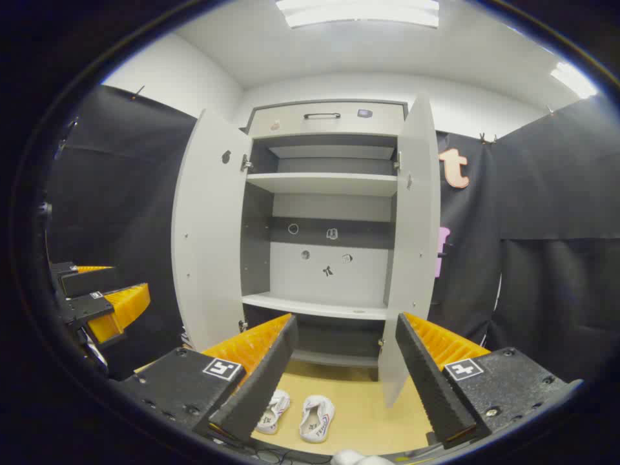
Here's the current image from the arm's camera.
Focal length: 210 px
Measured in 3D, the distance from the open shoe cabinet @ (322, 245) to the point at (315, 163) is 15.6 inches.
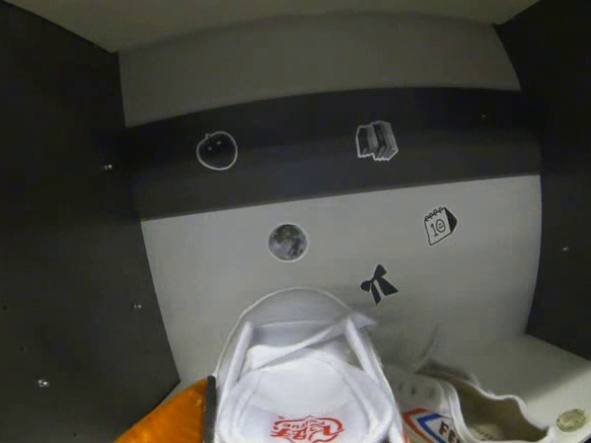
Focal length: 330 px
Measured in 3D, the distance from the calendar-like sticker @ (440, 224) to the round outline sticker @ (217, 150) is 9.6 inches.
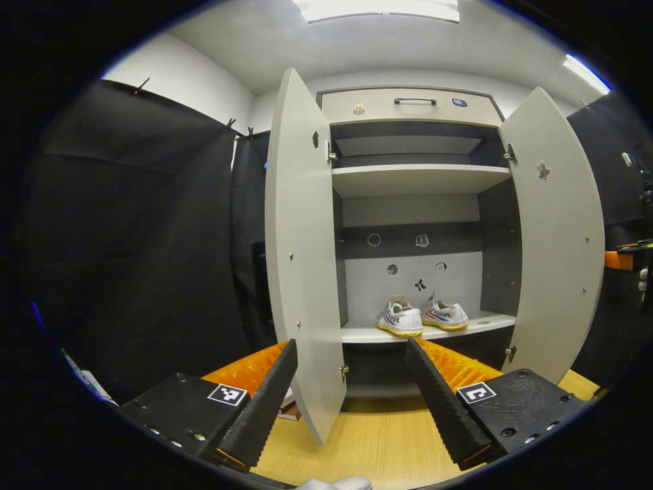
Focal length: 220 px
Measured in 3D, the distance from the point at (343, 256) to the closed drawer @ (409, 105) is 21.1 inches.
